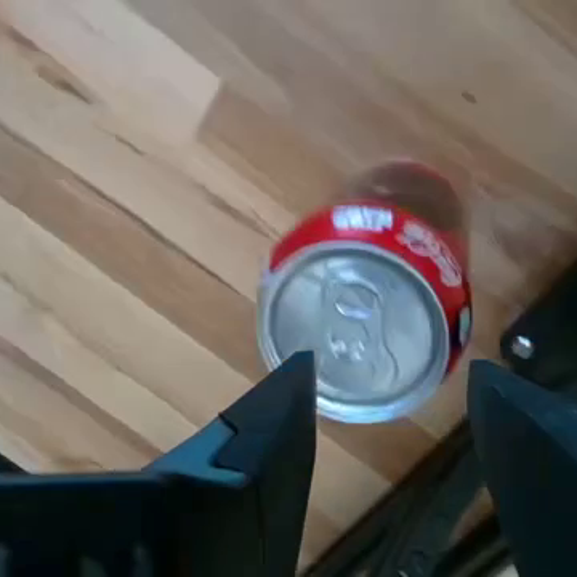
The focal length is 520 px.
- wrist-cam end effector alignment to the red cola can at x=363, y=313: left by 0.9 centimeters; up by 0.0 centimeters
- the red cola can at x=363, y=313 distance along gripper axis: 3.2 centimeters
